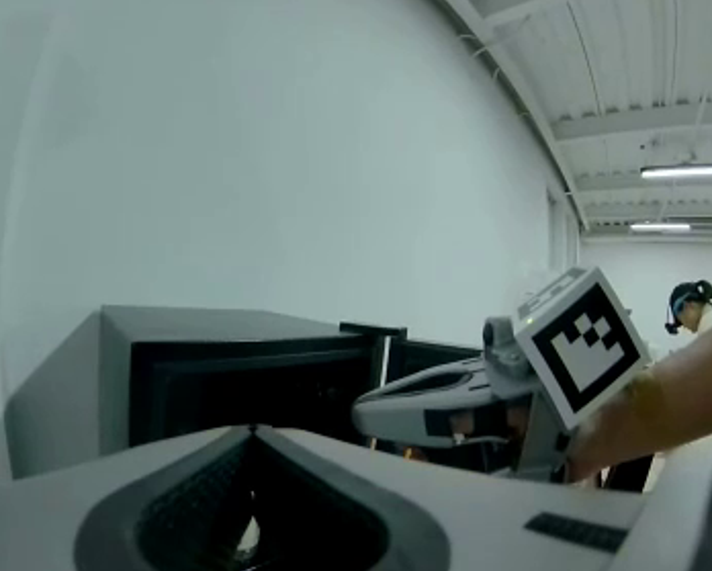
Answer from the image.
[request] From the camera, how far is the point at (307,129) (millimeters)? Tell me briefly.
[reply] The point at (307,129) appears at a camera distance of 819mm.
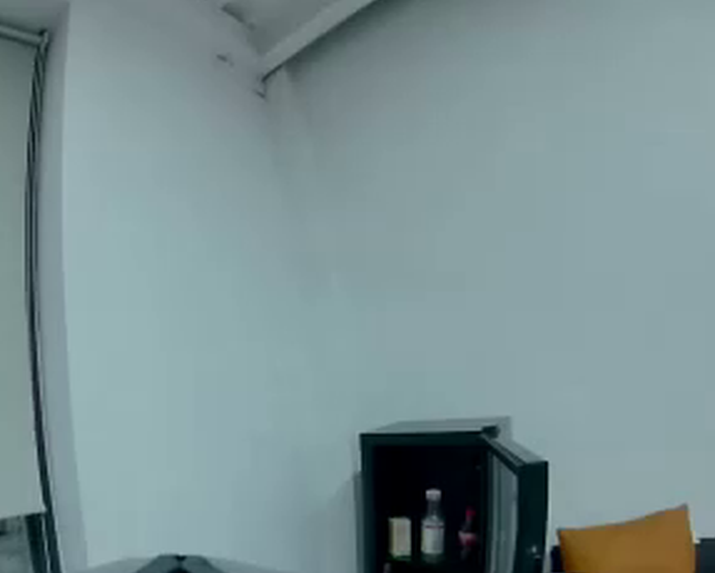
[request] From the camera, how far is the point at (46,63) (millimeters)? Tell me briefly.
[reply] The point at (46,63) appears at a camera distance of 994mm.
